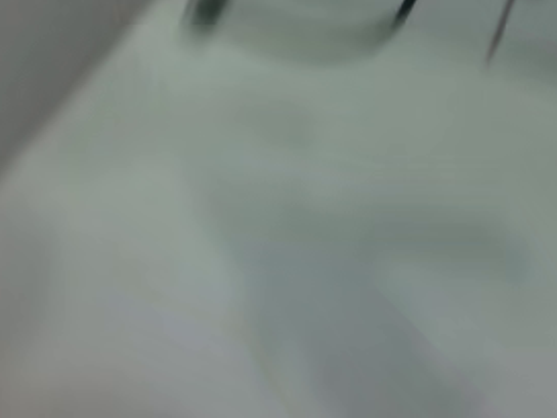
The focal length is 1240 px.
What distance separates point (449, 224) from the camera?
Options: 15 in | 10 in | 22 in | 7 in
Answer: 22 in
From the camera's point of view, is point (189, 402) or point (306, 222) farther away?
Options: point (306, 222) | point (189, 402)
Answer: point (306, 222)
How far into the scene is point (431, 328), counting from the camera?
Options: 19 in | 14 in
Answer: 19 in
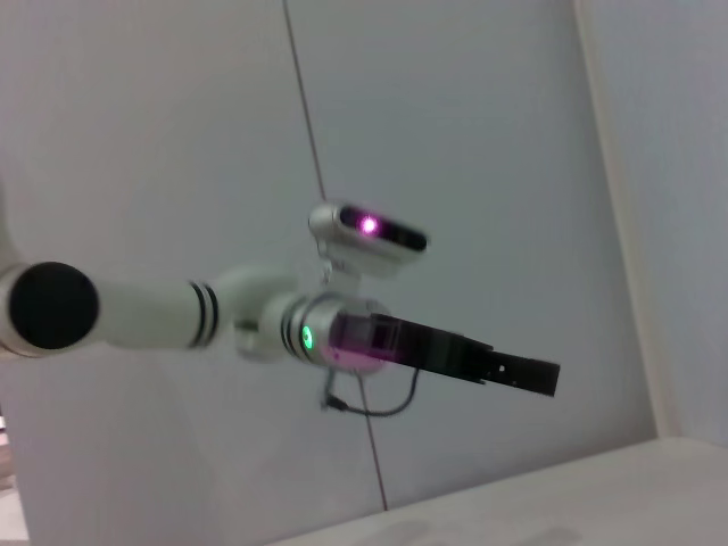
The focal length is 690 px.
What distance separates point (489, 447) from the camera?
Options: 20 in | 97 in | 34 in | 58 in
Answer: 34 in
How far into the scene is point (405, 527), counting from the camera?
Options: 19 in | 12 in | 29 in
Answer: 29 in
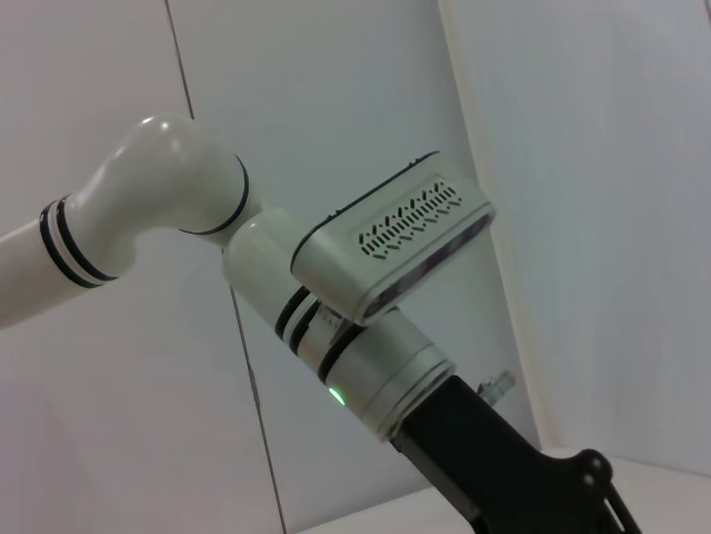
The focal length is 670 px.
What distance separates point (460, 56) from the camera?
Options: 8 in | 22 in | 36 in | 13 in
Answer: 36 in
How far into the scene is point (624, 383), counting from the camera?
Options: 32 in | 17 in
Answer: 32 in
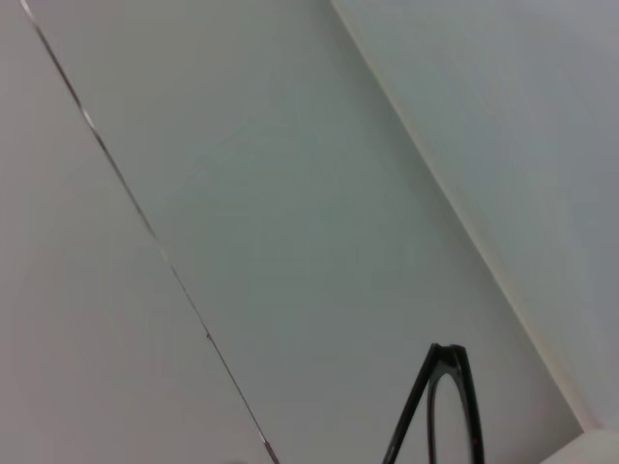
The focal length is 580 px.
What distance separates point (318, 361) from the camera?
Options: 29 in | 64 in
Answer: 29 in
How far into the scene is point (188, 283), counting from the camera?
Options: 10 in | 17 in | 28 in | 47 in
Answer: 28 in
